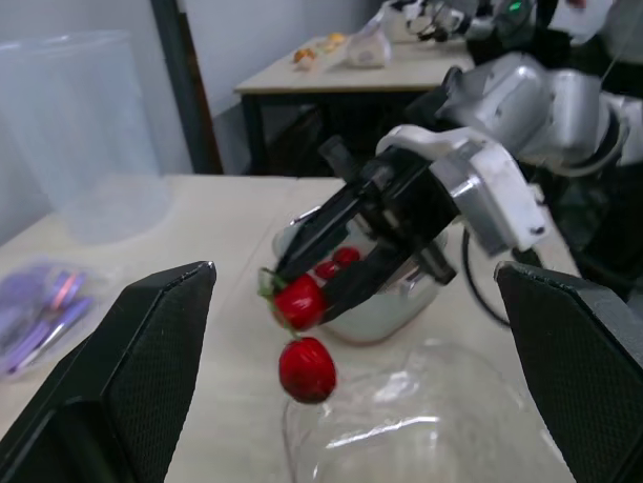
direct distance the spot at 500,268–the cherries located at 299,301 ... 11.0cm
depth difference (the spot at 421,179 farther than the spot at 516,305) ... 10.6cm
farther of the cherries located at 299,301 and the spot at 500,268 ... the cherries located at 299,301
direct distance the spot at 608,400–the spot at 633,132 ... 32.3cm
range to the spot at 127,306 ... 7.0cm
